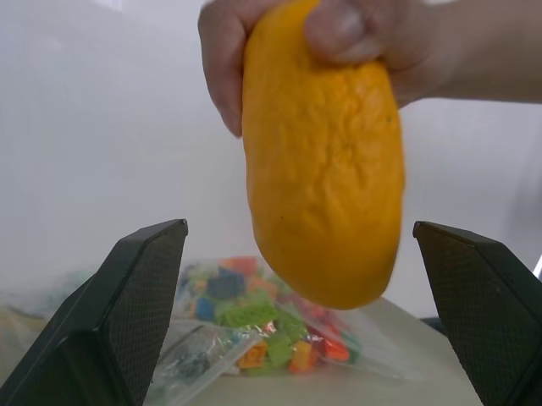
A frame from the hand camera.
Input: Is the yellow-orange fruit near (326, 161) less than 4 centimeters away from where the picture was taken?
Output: no
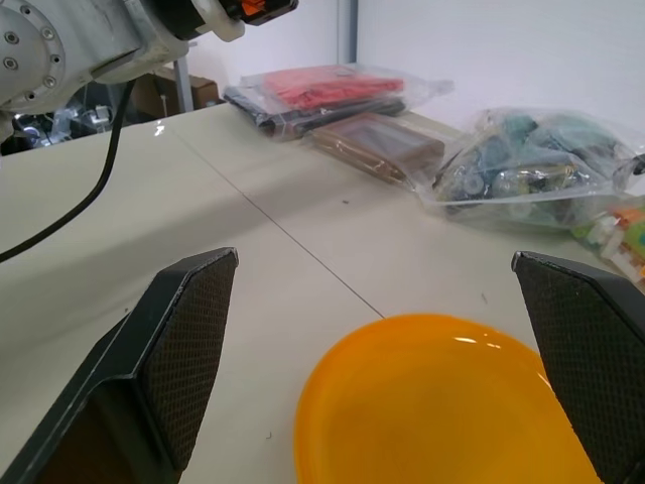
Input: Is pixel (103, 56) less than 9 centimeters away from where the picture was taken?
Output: no
